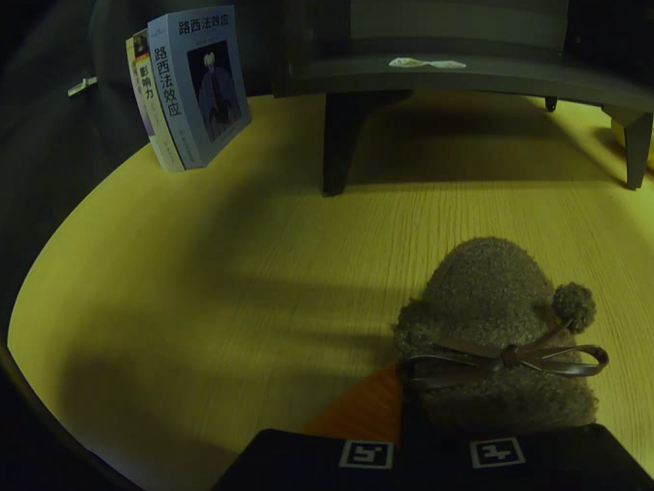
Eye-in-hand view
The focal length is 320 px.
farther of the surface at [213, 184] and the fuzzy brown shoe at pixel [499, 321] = The surface at [213, 184]
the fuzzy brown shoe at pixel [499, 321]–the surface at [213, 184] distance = 347 millimetres
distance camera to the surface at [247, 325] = 216 millimetres
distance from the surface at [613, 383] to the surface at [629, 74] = 351 millimetres
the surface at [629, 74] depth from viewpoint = 170 millimetres
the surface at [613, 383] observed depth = 116 millimetres
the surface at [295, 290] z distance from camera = 229 millimetres
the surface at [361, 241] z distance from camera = 249 millimetres
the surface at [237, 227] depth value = 294 millimetres
